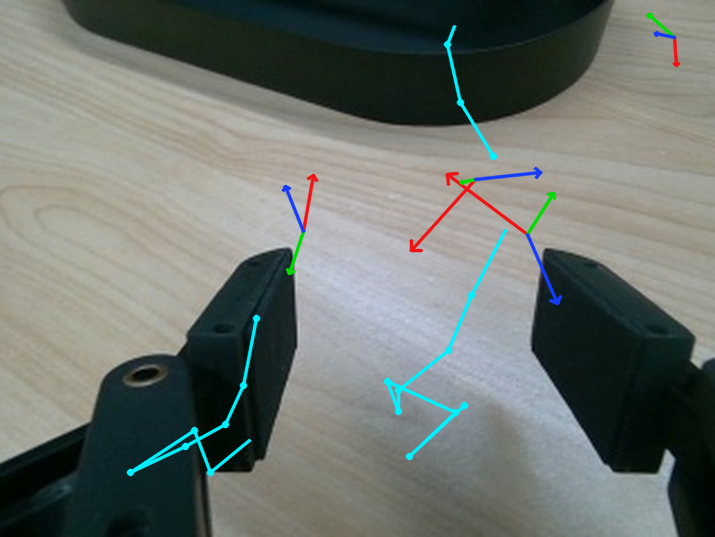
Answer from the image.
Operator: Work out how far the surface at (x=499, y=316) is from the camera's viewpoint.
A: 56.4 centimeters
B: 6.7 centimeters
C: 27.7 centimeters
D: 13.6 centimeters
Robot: D
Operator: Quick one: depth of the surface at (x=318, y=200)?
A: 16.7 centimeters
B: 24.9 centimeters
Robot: A
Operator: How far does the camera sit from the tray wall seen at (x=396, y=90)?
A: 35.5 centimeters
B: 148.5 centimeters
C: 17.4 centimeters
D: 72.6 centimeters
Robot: C
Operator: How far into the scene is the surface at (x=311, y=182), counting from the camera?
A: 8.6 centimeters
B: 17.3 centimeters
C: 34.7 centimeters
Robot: B
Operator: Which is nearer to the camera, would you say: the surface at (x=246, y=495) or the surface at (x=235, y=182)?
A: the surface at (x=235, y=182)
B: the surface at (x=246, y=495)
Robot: B
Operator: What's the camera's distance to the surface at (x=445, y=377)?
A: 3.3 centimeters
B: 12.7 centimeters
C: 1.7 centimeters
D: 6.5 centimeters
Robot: B
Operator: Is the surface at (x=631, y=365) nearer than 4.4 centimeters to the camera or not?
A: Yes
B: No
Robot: B
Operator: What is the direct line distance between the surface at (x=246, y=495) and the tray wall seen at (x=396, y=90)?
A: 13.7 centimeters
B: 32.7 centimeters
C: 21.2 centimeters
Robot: A
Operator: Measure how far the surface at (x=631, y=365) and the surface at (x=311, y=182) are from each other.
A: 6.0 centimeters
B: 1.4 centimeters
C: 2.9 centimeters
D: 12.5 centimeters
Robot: D
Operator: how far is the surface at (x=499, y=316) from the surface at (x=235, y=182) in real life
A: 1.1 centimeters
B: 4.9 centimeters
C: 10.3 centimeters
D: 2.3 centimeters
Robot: C
